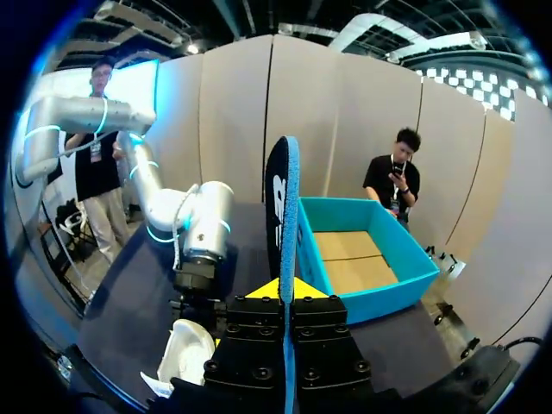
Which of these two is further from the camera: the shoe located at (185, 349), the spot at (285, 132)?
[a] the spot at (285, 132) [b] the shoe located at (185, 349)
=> a
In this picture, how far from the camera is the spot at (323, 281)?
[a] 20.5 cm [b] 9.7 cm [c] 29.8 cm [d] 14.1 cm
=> c
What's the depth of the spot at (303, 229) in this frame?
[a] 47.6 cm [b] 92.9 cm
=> a
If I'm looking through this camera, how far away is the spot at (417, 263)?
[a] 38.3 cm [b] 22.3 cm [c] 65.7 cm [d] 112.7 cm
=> a
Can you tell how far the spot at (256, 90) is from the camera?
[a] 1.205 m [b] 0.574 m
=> a
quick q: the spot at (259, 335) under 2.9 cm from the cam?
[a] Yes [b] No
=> b
